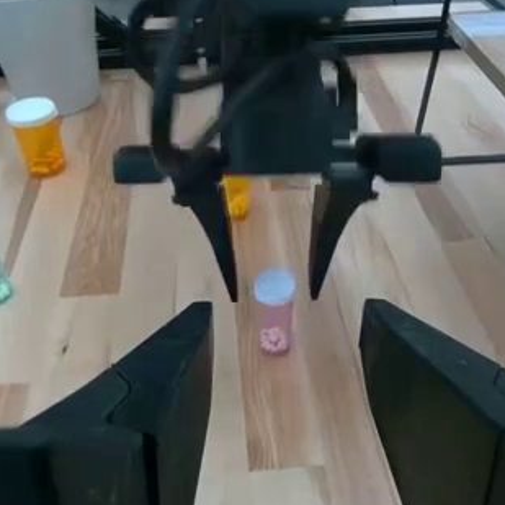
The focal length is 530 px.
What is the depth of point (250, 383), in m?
0.34
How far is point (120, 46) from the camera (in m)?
0.70
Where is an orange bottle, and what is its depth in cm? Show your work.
Location: (33, 121)
Endpoints: (25, 99), (56, 173)
Span in the image = sqrt((56 - 25)**2 + (173 - 99)**2) = 80 px
Real span ~ 7.4 cm
Distance from the camera = focal length * real span / span in the image = 530 * 7.4 / 80 = 49.0 cm
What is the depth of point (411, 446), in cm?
8.1
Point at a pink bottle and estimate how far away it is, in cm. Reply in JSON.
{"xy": [273, 285], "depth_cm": 32.8}
